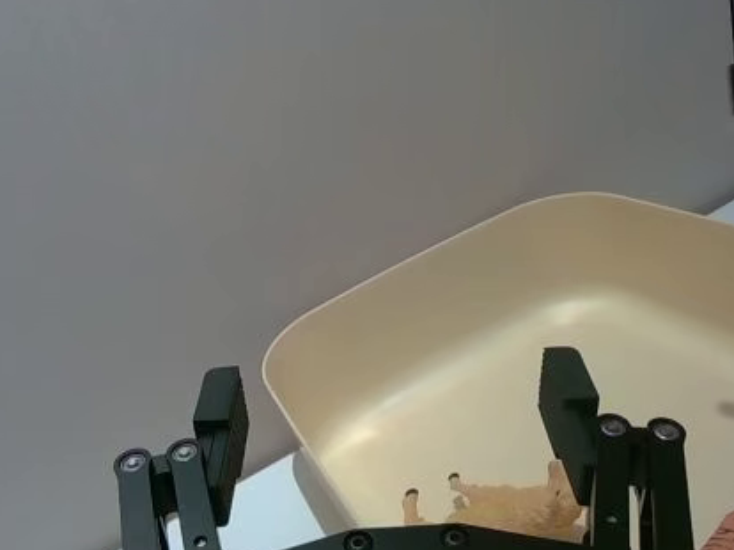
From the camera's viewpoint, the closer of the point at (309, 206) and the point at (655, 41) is the point at (309, 206).
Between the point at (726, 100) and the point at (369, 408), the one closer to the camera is the point at (369, 408).
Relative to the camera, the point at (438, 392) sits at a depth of 43.1 cm.
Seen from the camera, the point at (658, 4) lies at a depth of 46.4 cm.
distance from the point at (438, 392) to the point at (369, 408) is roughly 4.4 cm
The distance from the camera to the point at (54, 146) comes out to 32.0 cm.
